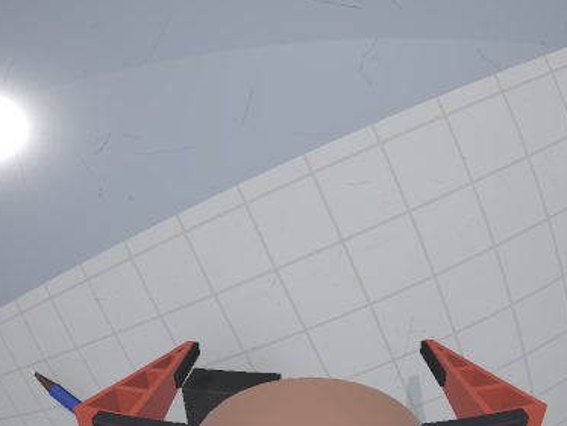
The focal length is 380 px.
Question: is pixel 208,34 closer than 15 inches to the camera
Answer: yes

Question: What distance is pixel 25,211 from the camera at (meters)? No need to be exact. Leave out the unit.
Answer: 0.19

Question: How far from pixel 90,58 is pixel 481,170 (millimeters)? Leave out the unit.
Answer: 207

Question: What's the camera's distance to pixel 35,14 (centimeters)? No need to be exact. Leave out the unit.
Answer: 18

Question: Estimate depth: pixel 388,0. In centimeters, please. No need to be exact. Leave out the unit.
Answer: 16

